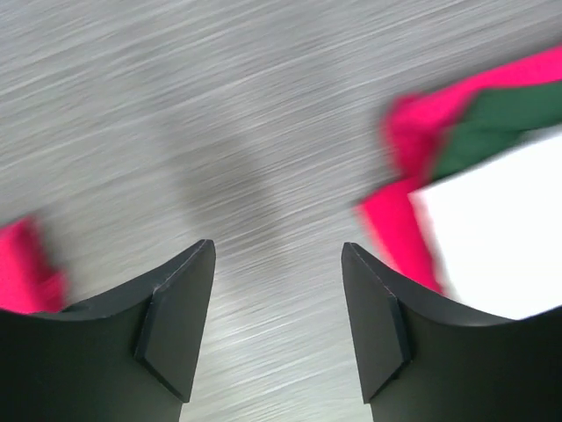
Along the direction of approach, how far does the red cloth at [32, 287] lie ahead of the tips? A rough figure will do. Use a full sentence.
Moving straight along its axis, the tool tip reaches the level of the red cloth at [32, 287] after 2 cm.
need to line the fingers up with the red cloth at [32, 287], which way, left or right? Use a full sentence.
Relative to my fingers, the red cloth at [32, 287] is on my left.
